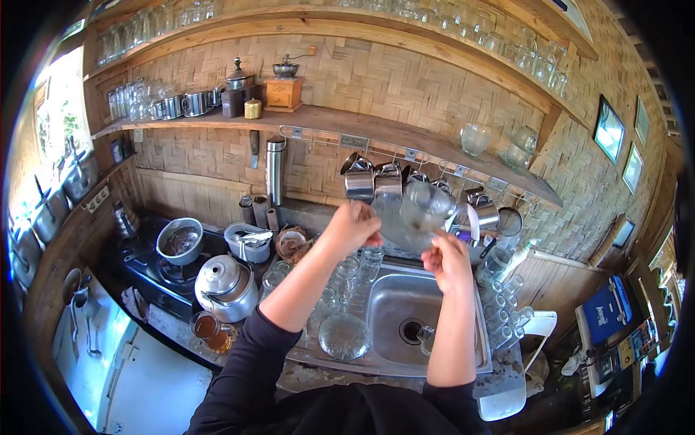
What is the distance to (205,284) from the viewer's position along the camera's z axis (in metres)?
0.468

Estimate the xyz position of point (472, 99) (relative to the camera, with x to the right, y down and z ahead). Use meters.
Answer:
(0.382, -0.391, 0.546)

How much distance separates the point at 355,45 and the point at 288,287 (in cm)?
66.2

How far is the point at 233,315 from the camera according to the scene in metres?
0.488

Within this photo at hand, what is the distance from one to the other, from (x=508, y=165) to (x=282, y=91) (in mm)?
699

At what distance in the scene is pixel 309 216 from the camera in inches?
29.03

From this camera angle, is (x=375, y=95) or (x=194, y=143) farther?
(x=194, y=143)

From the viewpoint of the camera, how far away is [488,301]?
0.685 meters

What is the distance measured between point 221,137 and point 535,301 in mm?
1769

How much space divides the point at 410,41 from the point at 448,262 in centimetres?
59.2

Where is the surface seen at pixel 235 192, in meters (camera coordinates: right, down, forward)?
(-0.455, -0.123, 0.788)

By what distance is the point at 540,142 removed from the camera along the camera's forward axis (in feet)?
1.816

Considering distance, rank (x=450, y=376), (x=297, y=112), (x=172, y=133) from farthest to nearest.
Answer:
(x=172, y=133) > (x=297, y=112) > (x=450, y=376)

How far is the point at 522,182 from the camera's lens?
0.511 metres

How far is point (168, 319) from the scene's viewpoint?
21.30 inches

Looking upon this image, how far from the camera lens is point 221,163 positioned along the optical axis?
2.432 feet

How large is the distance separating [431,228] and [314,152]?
0.484 m

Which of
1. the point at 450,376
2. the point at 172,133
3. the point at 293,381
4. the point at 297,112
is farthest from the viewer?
the point at 172,133

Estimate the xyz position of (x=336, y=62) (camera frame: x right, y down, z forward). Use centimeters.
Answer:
(-4.3, -47.7, 53.6)

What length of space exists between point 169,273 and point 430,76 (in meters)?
1.099

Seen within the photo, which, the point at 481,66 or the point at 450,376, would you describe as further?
the point at 481,66

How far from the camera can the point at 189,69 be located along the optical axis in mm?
525
